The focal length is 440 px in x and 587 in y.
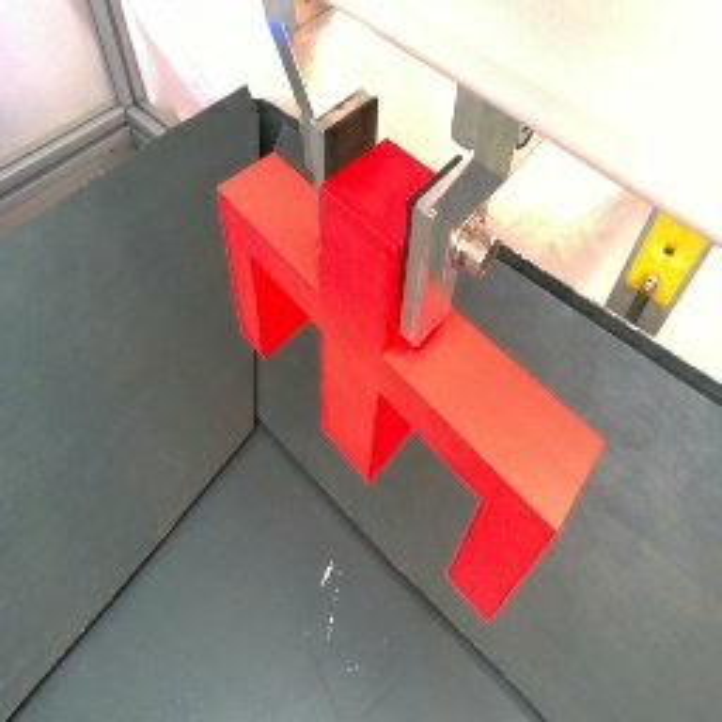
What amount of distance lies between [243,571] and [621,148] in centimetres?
36.1

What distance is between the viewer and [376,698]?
1.064 feet

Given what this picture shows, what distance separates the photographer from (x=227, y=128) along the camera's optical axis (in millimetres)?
406

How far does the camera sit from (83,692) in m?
0.320

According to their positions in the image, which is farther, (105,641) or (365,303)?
(105,641)

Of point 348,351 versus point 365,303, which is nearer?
point 365,303

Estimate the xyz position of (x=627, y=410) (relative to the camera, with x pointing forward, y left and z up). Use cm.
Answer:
(29.3, -18.4, -2.3)

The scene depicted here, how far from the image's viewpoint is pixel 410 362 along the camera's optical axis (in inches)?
5.80

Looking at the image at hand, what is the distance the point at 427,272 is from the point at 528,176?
0.287m

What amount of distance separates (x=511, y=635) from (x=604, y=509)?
0.097m

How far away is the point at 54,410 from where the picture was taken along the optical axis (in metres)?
0.323

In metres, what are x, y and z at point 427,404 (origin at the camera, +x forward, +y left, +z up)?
(0.141, -0.024, -0.010)

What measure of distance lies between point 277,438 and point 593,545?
0.879ft

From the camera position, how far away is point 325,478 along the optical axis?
39.4cm

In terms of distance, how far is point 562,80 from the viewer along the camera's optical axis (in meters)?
0.067

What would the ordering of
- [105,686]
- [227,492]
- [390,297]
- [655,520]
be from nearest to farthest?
[390,297] → [655,520] → [105,686] → [227,492]

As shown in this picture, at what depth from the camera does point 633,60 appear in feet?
0.199

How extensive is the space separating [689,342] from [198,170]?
39.4cm

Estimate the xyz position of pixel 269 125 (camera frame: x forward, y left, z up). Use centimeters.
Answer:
(43.2, 8.2, 17.6)

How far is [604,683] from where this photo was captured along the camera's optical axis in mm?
297

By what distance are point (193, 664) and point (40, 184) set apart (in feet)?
1.969

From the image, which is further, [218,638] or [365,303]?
[218,638]

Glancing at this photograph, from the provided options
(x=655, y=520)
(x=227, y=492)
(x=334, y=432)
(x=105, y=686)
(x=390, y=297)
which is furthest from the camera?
(x=227, y=492)
